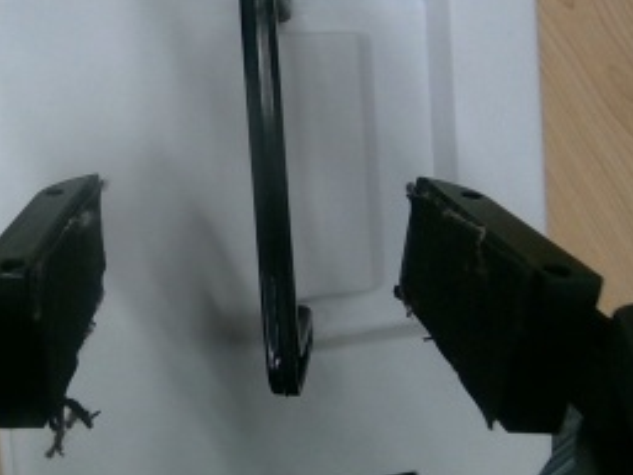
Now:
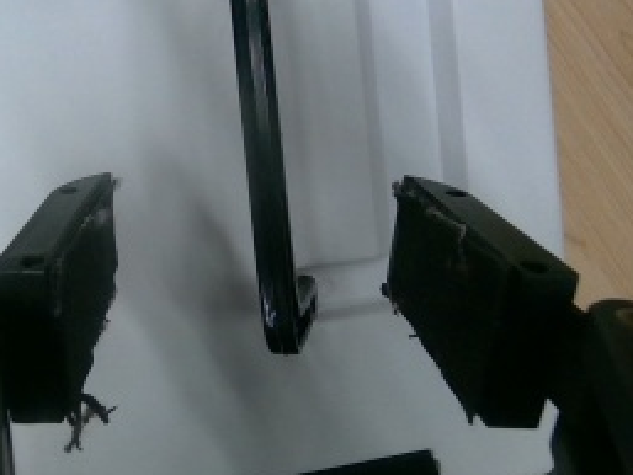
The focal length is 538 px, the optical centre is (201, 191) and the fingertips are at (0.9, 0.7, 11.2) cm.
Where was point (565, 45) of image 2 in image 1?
[556, 78]
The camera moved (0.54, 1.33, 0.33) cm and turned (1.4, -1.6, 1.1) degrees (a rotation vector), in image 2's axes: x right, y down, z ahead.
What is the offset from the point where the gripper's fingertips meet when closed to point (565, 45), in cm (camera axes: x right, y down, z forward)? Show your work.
In image 1: (556, 78)
Lens distortion: small
Without the rotation = (556, 78) rotated by (-1.4, 1.6, -1.1) degrees = (574, 83)
Disparity in y = 83 − 45 = 38 px
Pixels from centre = 83 − 191 = -108 px
Depth = (focal length × move down − pixels from centre × move ahead) / disparity = (538 × 1.33 − (-108) × 0.33) / 38 = (715.54 − (-35.64)) / 38 = 751.18 / 38 = 19.8 cm
Right of the camera ≈ 13.6 cm
Down from the camera ≈ -5.4 cm
Offset = (right, down, depth) − fingertips = (13.6, -5.4, 19.8) − (0.9, 0.7, 11.2) = (12.7, -6.1, 8.6) cm
Between the fingers? no
